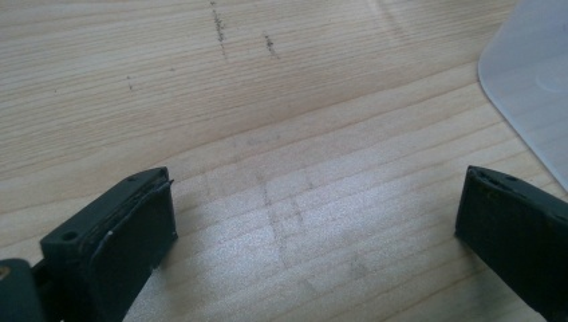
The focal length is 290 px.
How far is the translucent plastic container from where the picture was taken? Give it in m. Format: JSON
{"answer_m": 0.123}
